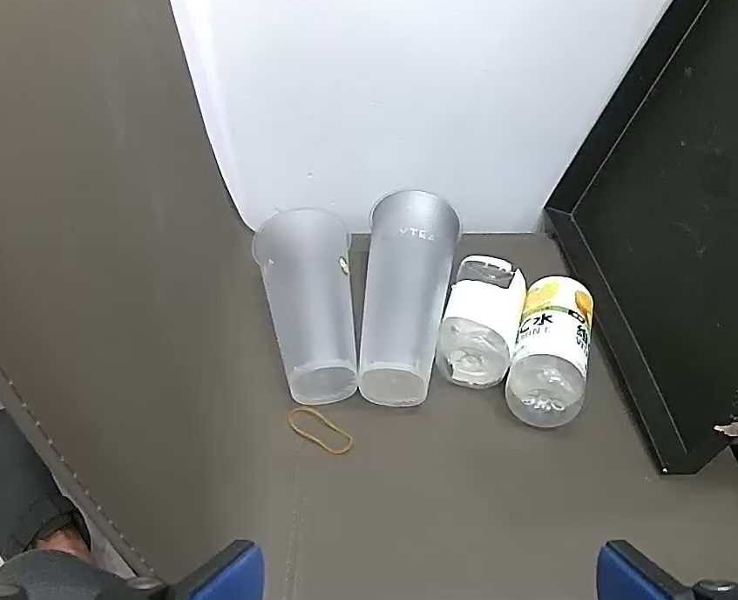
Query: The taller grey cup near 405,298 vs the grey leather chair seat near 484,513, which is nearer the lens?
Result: That's the grey leather chair seat.
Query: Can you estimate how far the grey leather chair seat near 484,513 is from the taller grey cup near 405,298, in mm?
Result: Approximately 175 millimetres.
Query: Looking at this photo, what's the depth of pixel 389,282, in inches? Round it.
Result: It's 20 inches away.
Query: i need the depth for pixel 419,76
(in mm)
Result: That's 565 millimetres.
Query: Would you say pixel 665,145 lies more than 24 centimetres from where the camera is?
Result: Yes.
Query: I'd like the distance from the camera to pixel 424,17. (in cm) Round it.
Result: Approximately 52 centimetres.
